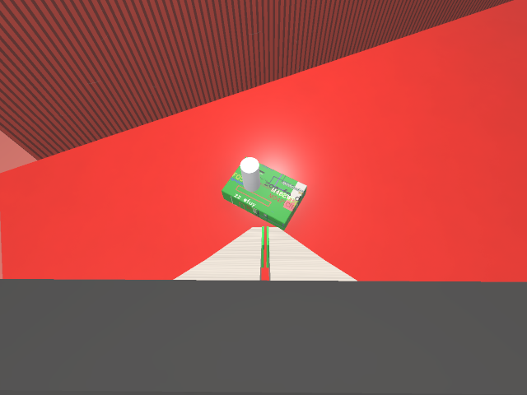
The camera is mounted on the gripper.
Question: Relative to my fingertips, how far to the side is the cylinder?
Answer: 0.7 inches to the left

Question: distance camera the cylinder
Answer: 14.5 inches

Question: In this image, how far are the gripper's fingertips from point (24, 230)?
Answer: 17.3 inches

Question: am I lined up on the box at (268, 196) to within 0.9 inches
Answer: No

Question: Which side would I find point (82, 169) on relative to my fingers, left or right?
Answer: Left

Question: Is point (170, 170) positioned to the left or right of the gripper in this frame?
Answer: Left

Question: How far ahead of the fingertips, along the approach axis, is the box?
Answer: 10.4 inches

